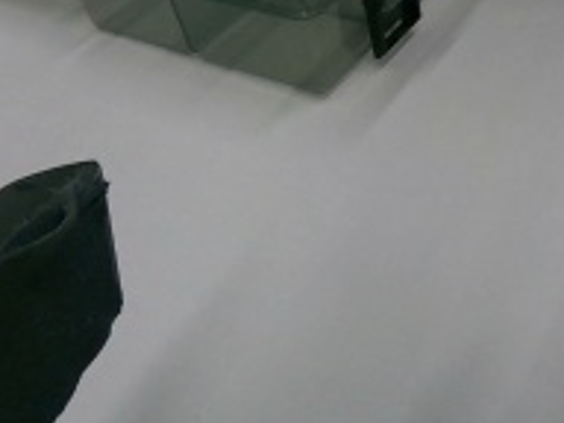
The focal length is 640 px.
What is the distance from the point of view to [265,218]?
0.192 metres

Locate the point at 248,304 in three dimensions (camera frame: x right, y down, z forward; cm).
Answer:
(-0.8, 2.5, 17.2)

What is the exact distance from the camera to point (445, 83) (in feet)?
0.708

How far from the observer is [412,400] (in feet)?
0.468

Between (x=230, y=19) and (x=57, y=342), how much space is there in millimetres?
165

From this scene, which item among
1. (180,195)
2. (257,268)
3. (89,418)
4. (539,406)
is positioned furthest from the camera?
(180,195)

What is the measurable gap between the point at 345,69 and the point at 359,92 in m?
0.010

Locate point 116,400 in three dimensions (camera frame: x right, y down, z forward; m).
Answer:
(-0.040, 0.046, 0.161)

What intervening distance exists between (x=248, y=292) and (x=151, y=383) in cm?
3.3

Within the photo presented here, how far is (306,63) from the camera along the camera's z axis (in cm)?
21.6

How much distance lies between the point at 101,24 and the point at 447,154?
0.169 metres

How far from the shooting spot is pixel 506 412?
0.135 meters

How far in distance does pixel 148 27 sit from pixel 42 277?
0.664 ft

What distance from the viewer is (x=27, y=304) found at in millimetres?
77

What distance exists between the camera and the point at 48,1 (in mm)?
321

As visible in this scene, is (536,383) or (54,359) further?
(536,383)

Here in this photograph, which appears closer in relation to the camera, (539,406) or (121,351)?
(539,406)

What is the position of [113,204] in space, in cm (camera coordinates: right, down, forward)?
(-5.3, -0.2, 21.2)

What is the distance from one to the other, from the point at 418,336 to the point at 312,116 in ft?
0.310

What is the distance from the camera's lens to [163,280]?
18.5 cm

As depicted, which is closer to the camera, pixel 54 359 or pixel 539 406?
pixel 54 359

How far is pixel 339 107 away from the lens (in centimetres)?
22.0

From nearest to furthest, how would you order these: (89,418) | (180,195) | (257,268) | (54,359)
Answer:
(54,359)
(89,418)
(257,268)
(180,195)
